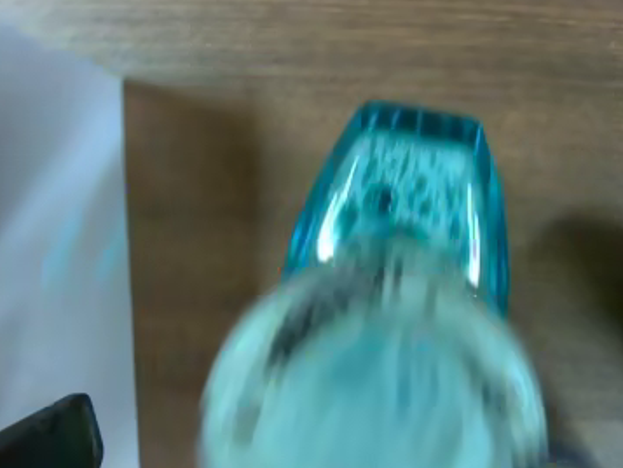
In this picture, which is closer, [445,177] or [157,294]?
[445,177]

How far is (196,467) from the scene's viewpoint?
23.9 centimetres

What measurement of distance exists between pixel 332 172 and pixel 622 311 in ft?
0.56

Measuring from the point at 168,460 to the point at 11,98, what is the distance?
150 millimetres

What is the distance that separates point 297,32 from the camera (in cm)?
22.3

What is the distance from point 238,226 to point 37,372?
0.08 metres

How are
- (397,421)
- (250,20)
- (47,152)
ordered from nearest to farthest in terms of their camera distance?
1. (397,421)
2. (47,152)
3. (250,20)

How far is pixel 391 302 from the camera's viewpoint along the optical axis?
0.08m

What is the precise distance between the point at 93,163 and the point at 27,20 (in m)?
0.07

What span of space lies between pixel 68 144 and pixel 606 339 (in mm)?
208

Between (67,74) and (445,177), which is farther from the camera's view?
(67,74)

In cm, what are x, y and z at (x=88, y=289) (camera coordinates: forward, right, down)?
(21.1, -7.7, 1.9)

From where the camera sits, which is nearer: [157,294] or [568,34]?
[568,34]

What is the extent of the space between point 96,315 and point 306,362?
15.7 cm

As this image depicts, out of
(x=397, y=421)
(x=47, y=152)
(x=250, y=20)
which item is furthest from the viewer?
(x=250, y=20)

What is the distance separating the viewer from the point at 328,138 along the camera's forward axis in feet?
0.73

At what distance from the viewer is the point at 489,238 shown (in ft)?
0.30

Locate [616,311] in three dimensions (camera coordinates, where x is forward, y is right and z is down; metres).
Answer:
(0.209, 0.120, 0.031)

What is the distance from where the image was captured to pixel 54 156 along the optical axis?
19.1 cm

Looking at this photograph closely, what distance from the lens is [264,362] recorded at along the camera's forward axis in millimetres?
82

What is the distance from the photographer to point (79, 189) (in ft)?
0.68

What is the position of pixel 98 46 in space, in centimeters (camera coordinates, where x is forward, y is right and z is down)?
(23.6, -8.4, -7.5)

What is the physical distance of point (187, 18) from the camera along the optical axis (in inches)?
9.04
